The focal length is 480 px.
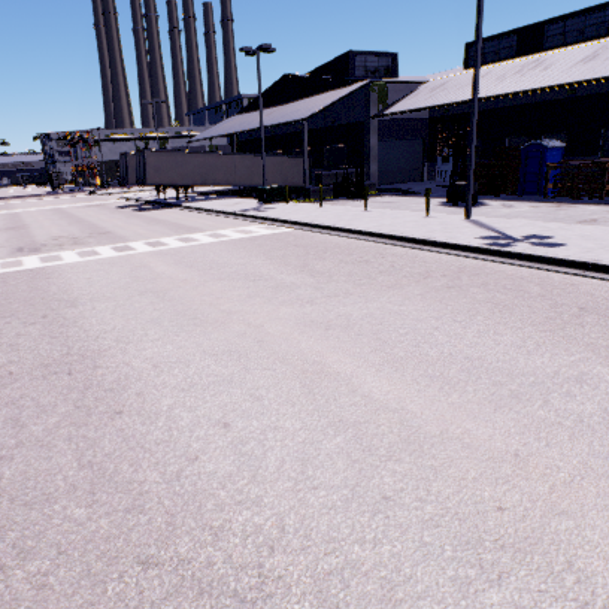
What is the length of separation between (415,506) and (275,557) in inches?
54.6

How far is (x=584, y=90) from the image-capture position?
30.5m

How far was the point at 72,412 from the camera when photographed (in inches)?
241

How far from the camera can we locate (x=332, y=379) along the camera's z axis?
6999 mm

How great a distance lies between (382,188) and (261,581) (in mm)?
35728

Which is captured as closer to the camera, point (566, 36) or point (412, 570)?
point (412, 570)

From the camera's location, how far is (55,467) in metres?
4.98

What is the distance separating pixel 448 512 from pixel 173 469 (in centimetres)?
271

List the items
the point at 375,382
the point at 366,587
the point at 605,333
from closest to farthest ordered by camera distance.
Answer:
the point at 366,587 < the point at 375,382 < the point at 605,333

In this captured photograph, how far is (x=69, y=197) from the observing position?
61422 millimetres

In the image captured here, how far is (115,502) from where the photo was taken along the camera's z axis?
14.7 feet

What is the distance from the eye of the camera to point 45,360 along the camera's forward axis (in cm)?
785

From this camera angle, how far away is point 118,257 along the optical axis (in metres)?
17.0

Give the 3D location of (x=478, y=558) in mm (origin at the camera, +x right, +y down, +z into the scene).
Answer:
(1325, 1984, 3961)

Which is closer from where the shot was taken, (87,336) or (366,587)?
(366,587)

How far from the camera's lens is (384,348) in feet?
26.5

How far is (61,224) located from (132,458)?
28423mm

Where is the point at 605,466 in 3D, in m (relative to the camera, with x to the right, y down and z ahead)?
(2.89, 1.58, 5.11)

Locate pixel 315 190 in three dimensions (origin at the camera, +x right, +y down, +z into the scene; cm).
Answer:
(62, -817, 3433)

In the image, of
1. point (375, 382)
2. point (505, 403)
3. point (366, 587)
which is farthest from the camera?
point (375, 382)

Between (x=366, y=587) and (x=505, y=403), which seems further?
(x=505, y=403)

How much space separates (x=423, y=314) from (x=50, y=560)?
7627mm

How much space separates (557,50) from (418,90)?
29.3 ft
